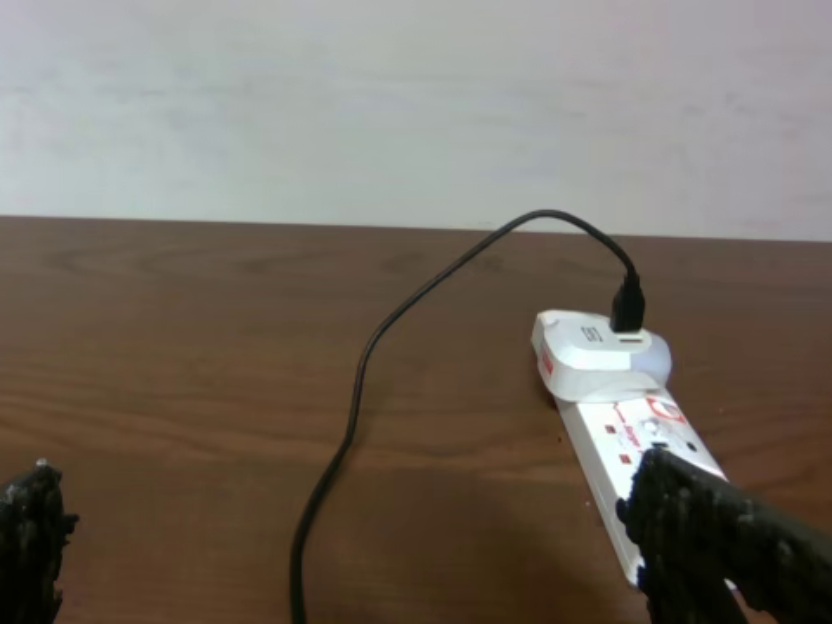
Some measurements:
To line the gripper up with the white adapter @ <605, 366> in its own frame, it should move 0.15 m to the right and 0.09 m down.
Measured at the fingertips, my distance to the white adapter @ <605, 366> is 0.27 m.
